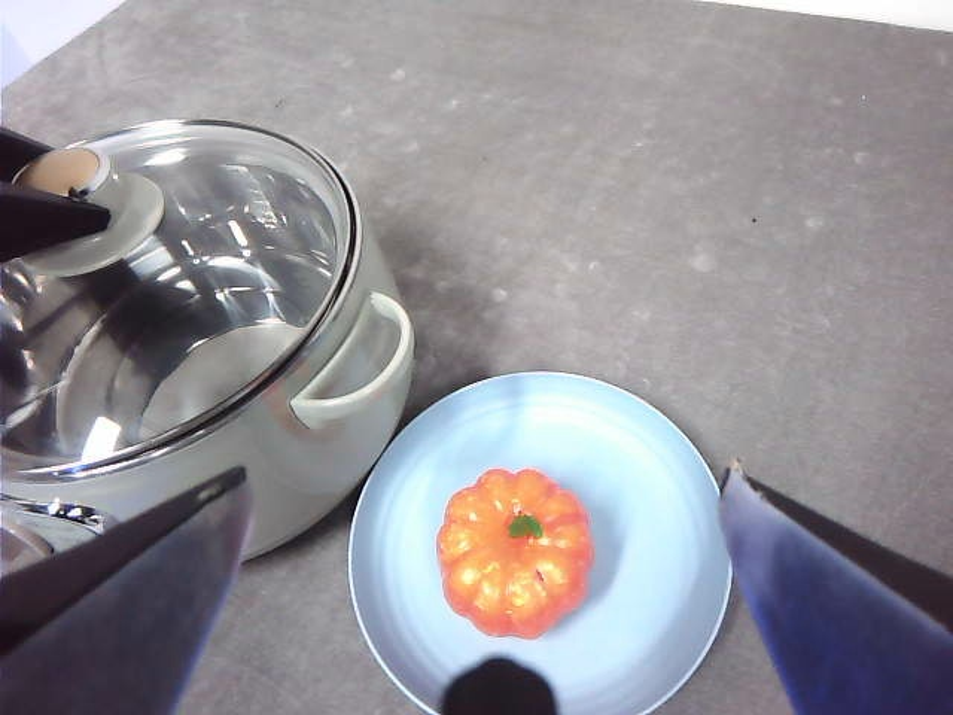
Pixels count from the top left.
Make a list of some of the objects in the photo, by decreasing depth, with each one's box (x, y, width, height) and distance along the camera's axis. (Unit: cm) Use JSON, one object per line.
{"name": "white cooking pot", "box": [0, 121, 414, 436], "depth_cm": 45.5}
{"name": "light blue plate", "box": [348, 372, 383, 343], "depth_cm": 34.5}
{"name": "orange pumpkin", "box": [438, 469, 156, 170], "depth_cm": 31.3}

